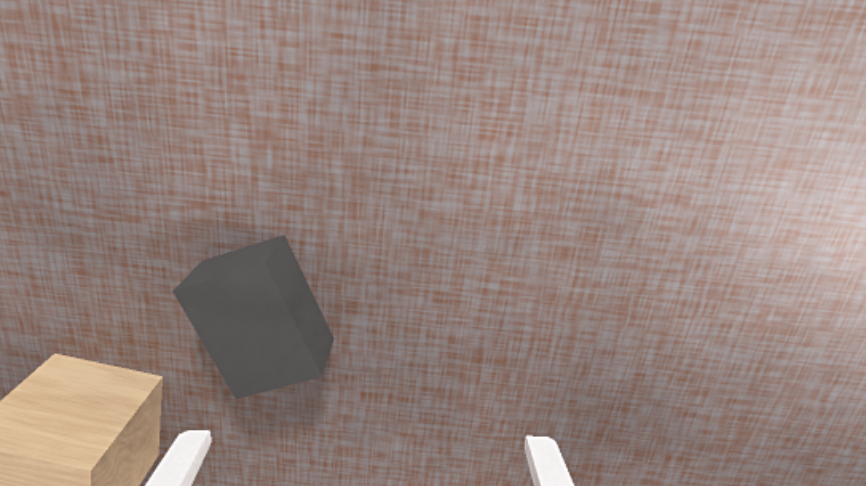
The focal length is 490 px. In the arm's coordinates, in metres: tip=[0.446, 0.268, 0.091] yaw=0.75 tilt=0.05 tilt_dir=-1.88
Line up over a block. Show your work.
Block: pixel (257, 317)
Where the gripper would land: (388, 310)
Error right in the image ≈ -0.039 m
Error up in the image ≈ 0.009 m
Image right, in the arm's axes = (cos(yaw), sin(yaw)) = (cos(0.75), sin(0.75)) = (0.732, 0.682)
Image up, in the arm's axes = (-sin(yaw), cos(yaw)) = (-0.682, 0.732)
Move = error right × image right + error up × image up = -0.039 × (0.732, 0.682) + 0.009 × (-0.682, 0.732) = (-0.035, -0.020) m
New position = tip + move = (0.446, 0.268) + (-0.035, -0.020) = (0.411, 0.248) m
Length of the move = √((-0.035)² + (-0.020)²) = 0.040 m
Lined up already (within 0.02 m)? 0.040 ≥ 0.02, so no
